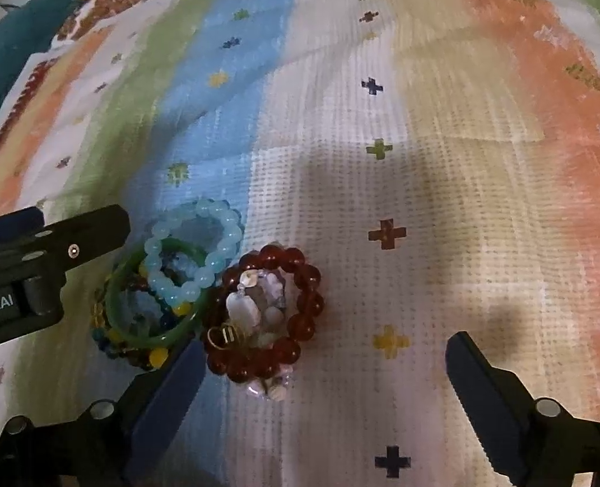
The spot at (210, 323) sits 17.8 cm from the camera.
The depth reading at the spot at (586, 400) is 11.3 cm.
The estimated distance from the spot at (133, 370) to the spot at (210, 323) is 6.6 cm.
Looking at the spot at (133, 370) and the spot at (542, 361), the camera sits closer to the spot at (542, 361).
